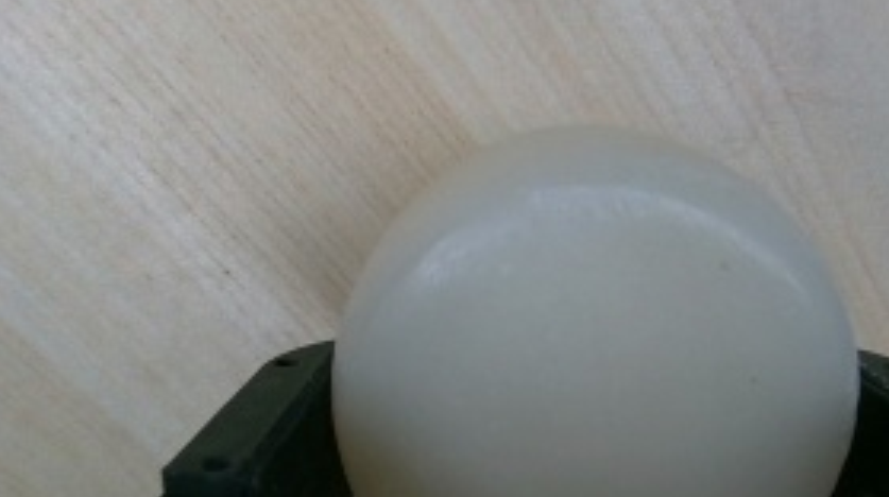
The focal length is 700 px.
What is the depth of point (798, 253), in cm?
7.7
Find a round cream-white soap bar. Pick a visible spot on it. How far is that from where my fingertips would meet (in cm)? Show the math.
Where the fingertips would meet: at (573, 384), depth ≈ 11.2 cm
Round cream-white soap bar: at (597, 371), depth ≈ 7.6 cm
Forward = object depth - fingertip depth = 7.6 - 11.2 = -3.6 cm
Right of the fingertips ≈ 0.0 cm
Down from the fingertips ≈ -0.4 cm
Distance = sqrt(forward^2 + right^2 + down^2) = sqrt((-3.6)^2 + 0.0^2 + (-0.4)^2) = 3.6 cm
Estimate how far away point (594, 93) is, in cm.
11.8
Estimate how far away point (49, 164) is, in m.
0.11
